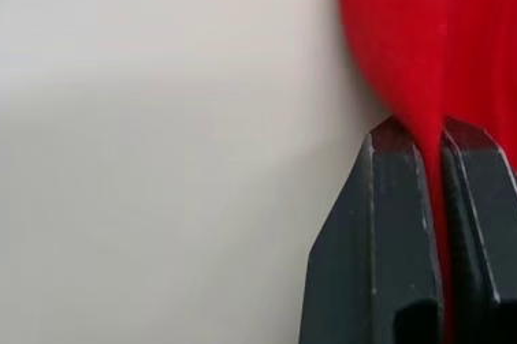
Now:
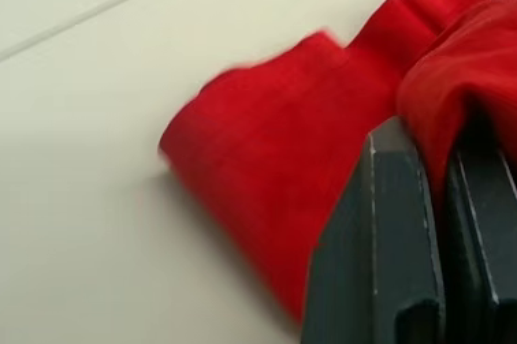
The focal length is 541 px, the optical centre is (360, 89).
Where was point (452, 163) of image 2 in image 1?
on the gripper
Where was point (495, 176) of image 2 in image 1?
on the gripper
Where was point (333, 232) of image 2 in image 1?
on the gripper
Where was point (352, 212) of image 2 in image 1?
on the gripper
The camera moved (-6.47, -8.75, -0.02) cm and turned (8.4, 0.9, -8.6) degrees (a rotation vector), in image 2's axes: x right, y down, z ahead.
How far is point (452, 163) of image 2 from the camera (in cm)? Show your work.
In image 1: it moves with the camera, so can't triangulate
Depth by eye ≈ 6.8 cm
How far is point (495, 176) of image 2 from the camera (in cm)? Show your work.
In image 1: it moves with the camera, so can't triangulate
Depth by eye ≈ 6.6 cm
